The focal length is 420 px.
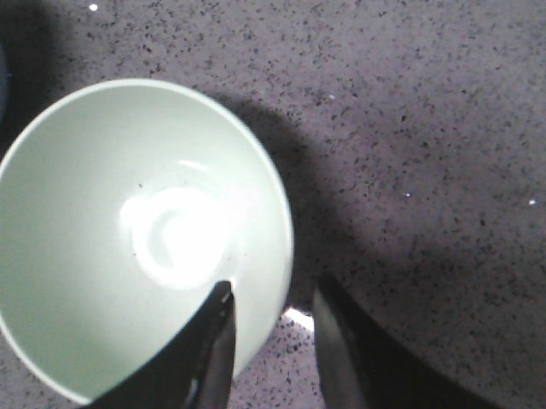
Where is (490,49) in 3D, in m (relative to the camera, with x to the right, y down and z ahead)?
(0.103, -0.068, 0.198)

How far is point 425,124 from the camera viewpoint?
20.2cm

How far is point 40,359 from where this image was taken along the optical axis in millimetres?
171

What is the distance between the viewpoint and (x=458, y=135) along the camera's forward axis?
7.82 inches

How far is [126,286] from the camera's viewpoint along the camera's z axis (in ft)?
0.687

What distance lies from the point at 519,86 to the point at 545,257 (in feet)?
0.258

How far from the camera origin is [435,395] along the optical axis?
0.202 ft

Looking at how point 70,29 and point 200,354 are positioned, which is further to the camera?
point 70,29

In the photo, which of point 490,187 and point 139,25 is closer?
point 490,187

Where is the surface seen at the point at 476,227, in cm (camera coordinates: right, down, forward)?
(9.5, 1.5, 19.5)

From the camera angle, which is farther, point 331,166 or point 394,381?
point 331,166

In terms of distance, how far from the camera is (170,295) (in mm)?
211

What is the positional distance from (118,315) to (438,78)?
0.623 feet

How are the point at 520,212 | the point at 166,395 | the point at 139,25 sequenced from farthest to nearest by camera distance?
the point at 139,25
the point at 520,212
the point at 166,395

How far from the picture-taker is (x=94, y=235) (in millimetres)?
208

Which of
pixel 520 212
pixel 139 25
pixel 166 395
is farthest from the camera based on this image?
pixel 139 25

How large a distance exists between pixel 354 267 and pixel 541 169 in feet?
0.311

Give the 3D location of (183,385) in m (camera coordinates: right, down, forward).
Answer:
(-0.014, 0.030, 0.067)

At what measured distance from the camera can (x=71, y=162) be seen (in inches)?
7.47

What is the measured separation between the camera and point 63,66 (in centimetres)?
23.9

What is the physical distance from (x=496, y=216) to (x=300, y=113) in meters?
0.103

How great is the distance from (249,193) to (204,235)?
0.039 m

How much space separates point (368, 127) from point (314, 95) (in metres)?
0.032
